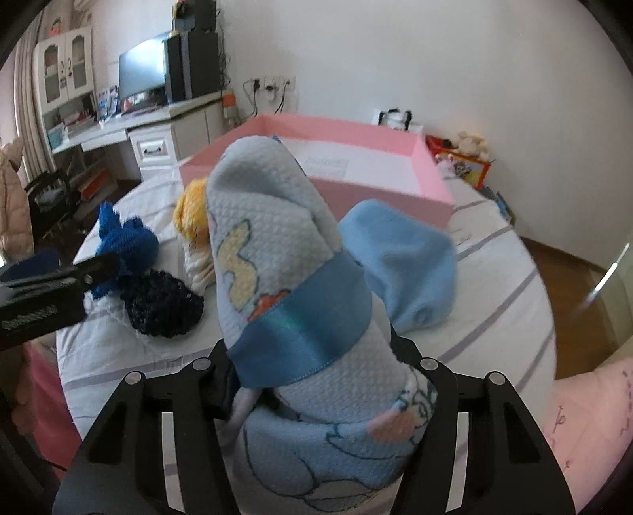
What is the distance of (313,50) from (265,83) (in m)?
0.33

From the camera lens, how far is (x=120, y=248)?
0.15 meters

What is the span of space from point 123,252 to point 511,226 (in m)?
1.52

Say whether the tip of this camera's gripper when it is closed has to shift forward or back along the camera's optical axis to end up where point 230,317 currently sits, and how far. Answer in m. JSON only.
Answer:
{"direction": "back", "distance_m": 0.063}

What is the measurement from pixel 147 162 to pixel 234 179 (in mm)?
1242

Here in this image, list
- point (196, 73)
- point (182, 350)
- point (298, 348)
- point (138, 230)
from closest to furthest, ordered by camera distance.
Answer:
1. point (298, 348)
2. point (182, 350)
3. point (138, 230)
4. point (196, 73)

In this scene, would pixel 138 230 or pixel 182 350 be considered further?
pixel 138 230

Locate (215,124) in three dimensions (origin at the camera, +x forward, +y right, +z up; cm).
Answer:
(108.8, -52.6, 69.0)

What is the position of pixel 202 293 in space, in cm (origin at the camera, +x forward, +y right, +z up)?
(17.0, -8.5, -2.9)

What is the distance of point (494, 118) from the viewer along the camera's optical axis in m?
0.93

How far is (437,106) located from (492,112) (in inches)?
13.72

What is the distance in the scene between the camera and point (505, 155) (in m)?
1.04

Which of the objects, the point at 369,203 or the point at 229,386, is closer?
the point at 229,386

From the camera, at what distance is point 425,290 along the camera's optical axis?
0.482ft

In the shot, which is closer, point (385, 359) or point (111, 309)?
point (385, 359)

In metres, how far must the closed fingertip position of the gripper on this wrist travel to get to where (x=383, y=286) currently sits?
0.05

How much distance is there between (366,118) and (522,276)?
4.009 ft

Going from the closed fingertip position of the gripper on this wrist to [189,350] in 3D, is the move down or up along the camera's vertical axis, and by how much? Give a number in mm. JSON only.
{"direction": "down", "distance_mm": 26}

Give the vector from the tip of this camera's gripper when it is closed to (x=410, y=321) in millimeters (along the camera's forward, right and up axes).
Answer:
(20, 62, -7)

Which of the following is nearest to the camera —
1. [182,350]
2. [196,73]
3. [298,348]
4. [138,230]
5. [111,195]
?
[298,348]

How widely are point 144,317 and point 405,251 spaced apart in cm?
17.9

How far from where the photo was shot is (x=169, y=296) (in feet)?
0.47

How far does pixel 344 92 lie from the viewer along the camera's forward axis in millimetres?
1072

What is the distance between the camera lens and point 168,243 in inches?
8.19

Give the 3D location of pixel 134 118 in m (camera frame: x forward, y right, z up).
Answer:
(0.776, -0.843, 0.640)

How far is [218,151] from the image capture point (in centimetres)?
29.5

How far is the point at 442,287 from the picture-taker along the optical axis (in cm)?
14.9
